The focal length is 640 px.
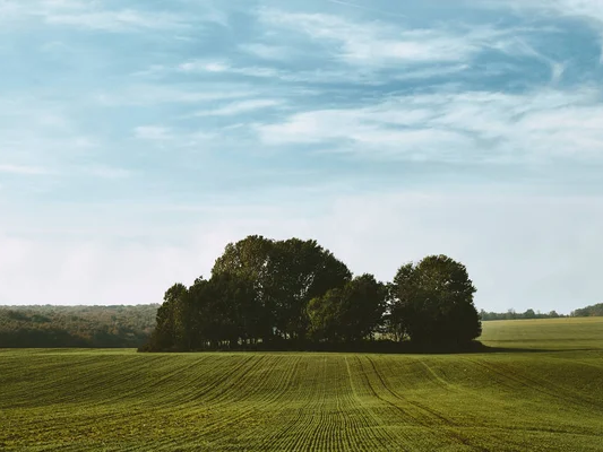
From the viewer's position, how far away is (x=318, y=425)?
102ft

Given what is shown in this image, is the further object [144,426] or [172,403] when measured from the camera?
[172,403]

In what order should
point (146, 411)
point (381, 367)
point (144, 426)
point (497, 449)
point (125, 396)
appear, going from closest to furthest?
point (497, 449), point (144, 426), point (146, 411), point (125, 396), point (381, 367)

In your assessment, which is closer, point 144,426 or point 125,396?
point 144,426

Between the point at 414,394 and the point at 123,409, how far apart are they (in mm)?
20256

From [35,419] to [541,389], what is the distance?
34972 millimetres

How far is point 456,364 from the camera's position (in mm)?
59871

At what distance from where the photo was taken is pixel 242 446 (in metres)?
24.3

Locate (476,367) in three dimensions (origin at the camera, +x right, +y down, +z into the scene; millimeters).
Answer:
(15867, 12856, 57603)

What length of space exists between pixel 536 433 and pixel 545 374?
27.0 metres

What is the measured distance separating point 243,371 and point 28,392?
20.0 m

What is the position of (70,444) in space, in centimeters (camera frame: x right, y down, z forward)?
(-846, 803, 2355)

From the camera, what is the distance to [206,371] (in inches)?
2245

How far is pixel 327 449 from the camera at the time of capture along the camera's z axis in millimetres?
24237

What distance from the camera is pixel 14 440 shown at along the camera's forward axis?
24.1 meters

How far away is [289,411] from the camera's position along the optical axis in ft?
121

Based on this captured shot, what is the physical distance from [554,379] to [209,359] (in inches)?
1295

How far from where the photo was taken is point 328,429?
29375mm

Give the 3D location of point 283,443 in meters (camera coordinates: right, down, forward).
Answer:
(-0.72, 8.65, 25.39)

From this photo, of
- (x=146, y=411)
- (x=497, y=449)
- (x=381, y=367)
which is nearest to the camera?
(x=497, y=449)

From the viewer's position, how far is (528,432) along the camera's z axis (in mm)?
28708

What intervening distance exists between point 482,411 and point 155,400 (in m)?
20.8
